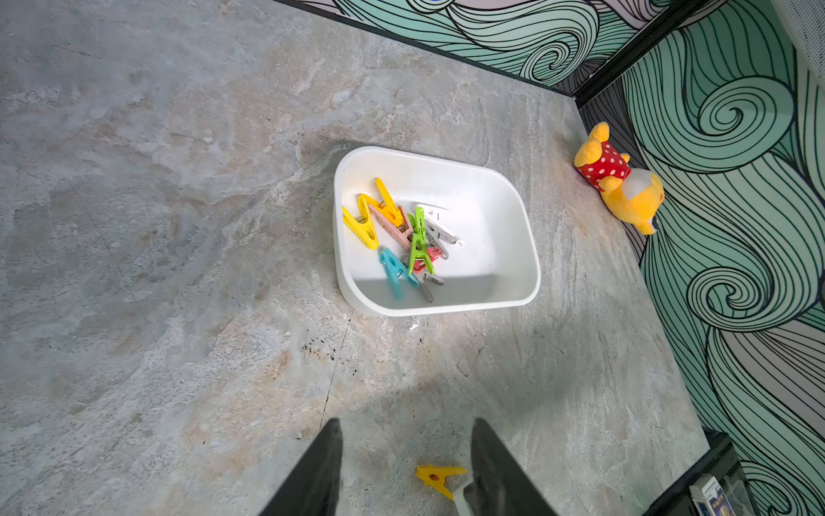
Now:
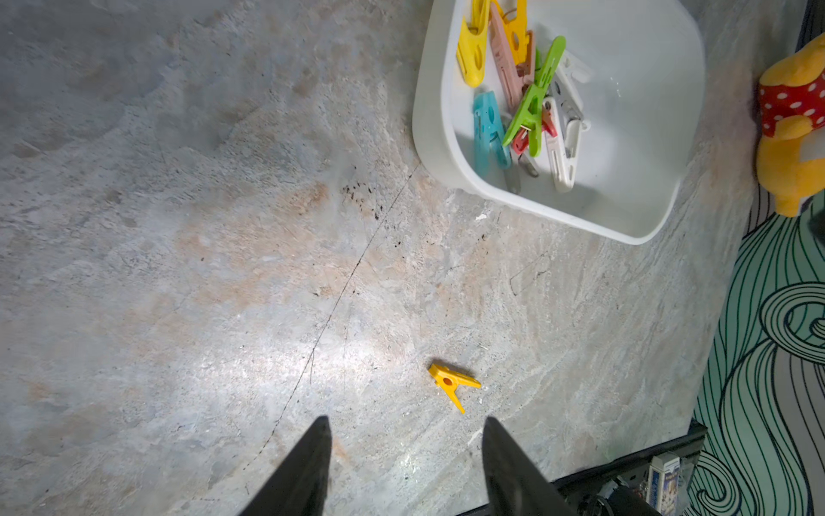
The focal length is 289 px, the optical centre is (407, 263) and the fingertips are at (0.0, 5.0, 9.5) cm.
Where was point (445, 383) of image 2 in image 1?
[433, 479]
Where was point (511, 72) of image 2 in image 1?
[396, 232]
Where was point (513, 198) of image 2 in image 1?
[427, 309]
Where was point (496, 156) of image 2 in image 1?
[408, 282]
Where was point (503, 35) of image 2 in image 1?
[382, 215]
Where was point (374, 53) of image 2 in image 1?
[303, 256]
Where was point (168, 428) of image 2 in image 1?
out of view
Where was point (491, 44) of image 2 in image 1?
[378, 222]
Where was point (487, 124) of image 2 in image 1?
[391, 267]
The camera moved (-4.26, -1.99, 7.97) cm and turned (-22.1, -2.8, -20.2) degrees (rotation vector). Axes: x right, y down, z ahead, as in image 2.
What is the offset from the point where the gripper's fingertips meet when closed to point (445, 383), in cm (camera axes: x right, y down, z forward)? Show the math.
Same point in image 1: (433, 479)
Lens distortion: small, but non-square pixels can throw off triangulation
Depth by eye ≈ 25.2 cm
Right of the camera ≈ 3.4 cm
Down from the camera ≈ 9.8 cm
Offset = (right, down, depth) - fingertips = (3.4, 9.8, 25.2) - (0.0, 5.0, 9.5) = (3.4, 4.8, 15.7) cm
Between the fingers? no
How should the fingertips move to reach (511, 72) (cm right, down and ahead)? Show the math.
Same point in image 1: (396, 232)
Lens distortion: small
With the camera's turn undone = (396, 232) rotated by (22.1, 2.8, 20.2) degrees = (444, 111)
Shift in x = 444 - 511 = -67 px
Pixels from centre = 444 - 407 = 37 px
Depth = (focal length × move right - pixels from centre × move ahead) / shift = (289 × (-4.26) - 37 × 7.97) / (-67) = (-1231.14 - 294.89) / (-67) = -1526.03 / (-67) = 22.8 cm
Right of the camera ≈ 8.3 cm
Down from the camera ≈ -14.2 cm
Offset = (right, down, depth) - fingertips = (8.3, -14.2, 22.8) - (0.0, 5.0, 9.5) = (8.3, -19.2, 13.3) cm
Between the fingers? no
